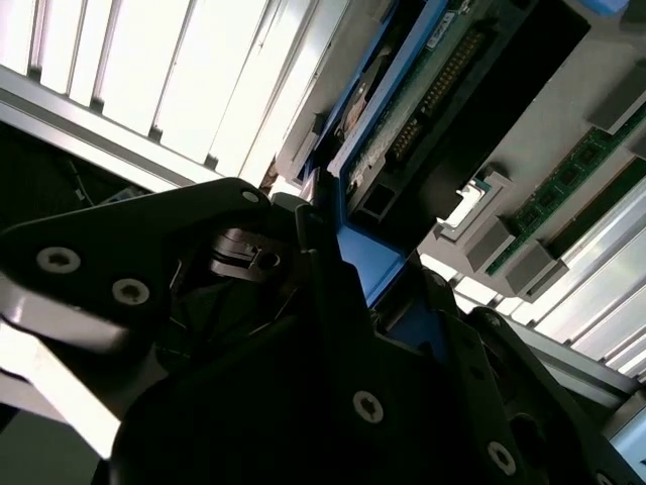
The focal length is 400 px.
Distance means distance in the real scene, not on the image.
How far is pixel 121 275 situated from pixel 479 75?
3.86 inches

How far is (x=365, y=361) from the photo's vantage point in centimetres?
7.3

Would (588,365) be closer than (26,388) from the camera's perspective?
No

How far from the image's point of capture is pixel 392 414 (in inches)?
2.59

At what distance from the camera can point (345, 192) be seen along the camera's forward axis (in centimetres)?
14.5

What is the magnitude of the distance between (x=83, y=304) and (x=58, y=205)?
140.4 centimetres

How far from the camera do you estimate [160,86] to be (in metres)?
0.248

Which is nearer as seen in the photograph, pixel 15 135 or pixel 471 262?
pixel 471 262

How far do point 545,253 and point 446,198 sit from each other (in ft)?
0.608

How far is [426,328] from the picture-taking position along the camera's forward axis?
0.346 feet

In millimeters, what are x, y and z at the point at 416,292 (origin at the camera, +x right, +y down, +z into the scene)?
(29, 16, 123)

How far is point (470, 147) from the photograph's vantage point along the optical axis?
0.113 m

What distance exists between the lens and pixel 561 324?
0.322m

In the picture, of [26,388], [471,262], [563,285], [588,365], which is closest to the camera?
[26,388]

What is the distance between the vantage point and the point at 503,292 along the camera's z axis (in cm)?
30.2

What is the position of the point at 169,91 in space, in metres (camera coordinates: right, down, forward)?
(-0.096, -0.094, 0.249)

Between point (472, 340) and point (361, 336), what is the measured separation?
0.034 metres

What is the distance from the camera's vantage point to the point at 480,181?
24.8cm

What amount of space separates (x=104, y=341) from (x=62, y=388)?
0.011m

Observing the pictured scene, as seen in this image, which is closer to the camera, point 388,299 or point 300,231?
point 300,231

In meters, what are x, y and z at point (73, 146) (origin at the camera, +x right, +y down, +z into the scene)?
(-0.169, -0.064, 0.269)

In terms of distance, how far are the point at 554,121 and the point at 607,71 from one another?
0.035 meters

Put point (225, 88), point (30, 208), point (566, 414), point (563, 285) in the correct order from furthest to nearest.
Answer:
point (30, 208) → point (563, 285) → point (225, 88) → point (566, 414)
